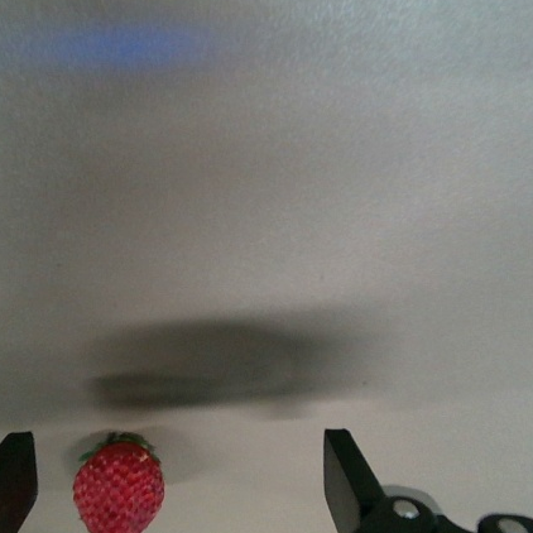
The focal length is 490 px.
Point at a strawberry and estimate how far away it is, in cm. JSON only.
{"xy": [118, 486], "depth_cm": 15.8}
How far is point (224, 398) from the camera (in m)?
0.168
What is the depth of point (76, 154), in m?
0.125
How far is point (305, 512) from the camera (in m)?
0.199
